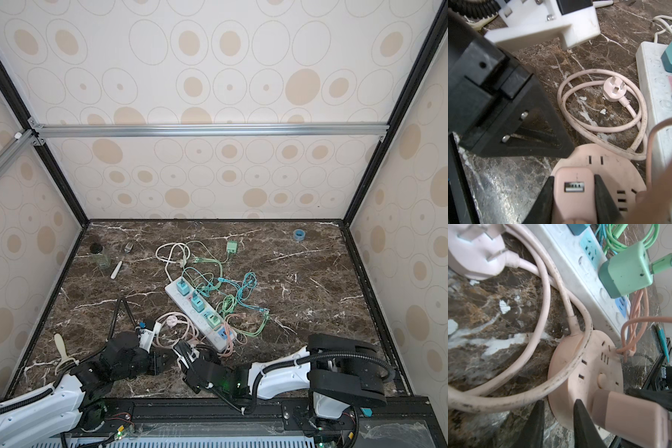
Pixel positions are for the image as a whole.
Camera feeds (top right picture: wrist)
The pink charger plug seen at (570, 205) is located twenty-two millimetres from the end effector's fingertips.
